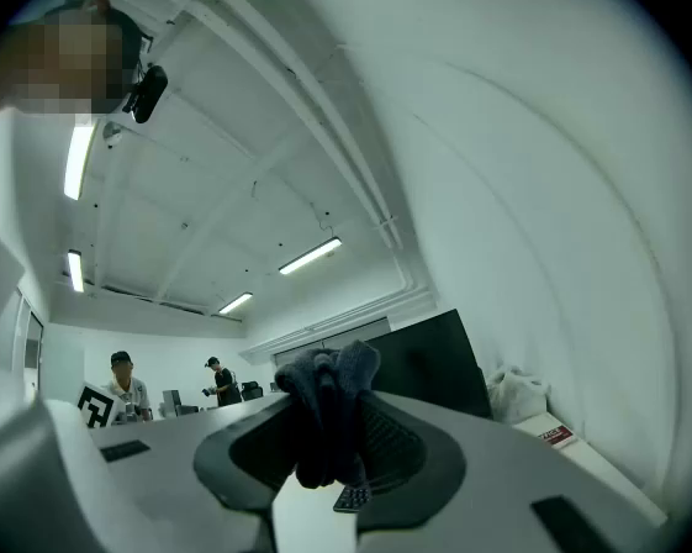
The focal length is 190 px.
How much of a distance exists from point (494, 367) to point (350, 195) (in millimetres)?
2825

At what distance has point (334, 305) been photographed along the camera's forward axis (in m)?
4.009

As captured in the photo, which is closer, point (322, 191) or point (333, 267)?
point (322, 191)

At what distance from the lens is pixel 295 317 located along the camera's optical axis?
172.27 inches

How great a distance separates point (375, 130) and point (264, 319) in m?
4.852

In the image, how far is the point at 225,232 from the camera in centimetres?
267.1

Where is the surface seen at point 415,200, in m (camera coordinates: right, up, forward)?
(0.743, 0.823, 1.914)

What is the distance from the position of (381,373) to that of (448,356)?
0.222m

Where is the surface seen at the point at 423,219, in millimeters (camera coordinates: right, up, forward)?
(835, 625, 1924)

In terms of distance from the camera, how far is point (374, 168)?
2.451 metres

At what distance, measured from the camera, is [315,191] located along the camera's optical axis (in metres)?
2.637

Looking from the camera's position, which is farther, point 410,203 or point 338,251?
point 338,251

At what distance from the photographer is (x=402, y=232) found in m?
3.422

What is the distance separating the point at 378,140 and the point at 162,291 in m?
4.888

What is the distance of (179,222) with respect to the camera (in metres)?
2.154

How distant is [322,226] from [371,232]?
39.84 inches

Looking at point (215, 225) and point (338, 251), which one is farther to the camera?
point (338, 251)

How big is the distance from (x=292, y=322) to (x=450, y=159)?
439.7 centimetres

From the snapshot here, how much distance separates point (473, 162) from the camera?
0.507m

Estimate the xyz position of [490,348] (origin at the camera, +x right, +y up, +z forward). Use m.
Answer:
(1.066, -0.500, 1.122)

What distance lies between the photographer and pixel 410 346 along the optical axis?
0.570 metres
